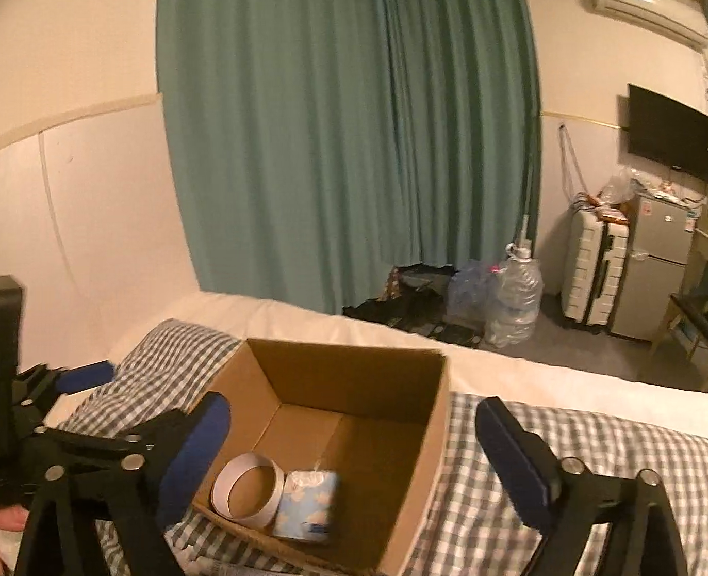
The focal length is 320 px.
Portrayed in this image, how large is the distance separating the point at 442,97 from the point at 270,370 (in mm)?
2062

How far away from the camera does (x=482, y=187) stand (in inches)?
73.84

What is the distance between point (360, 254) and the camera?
1.716 metres

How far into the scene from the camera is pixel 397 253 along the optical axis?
2.178 meters

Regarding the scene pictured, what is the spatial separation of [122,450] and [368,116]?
1844 millimetres

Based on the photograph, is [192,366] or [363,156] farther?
[363,156]

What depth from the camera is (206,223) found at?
2.797 ft

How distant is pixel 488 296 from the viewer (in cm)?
156.1

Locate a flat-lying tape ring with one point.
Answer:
[250,496]

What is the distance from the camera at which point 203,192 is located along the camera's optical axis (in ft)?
2.742

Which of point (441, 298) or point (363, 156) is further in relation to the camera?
point (441, 298)

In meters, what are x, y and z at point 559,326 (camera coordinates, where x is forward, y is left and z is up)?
(1.512, -1.153, -0.202)

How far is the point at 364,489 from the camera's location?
26.5cm

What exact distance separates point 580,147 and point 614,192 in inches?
13.27

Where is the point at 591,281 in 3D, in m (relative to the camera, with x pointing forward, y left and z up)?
(1.316, -1.227, 0.056)

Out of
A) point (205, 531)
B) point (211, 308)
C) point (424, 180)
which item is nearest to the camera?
point (205, 531)

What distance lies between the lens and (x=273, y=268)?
118.0 centimetres

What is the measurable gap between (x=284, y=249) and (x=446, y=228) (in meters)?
1.345
